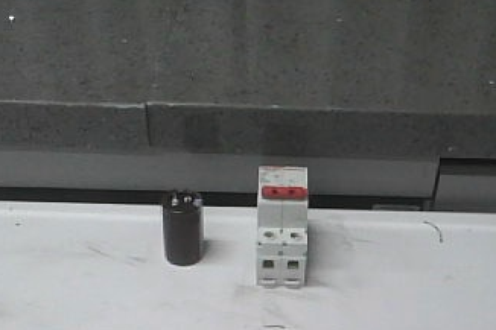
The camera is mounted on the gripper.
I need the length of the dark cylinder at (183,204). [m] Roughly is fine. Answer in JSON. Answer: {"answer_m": 0.06}
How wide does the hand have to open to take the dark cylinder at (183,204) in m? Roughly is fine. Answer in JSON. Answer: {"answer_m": 0.03}
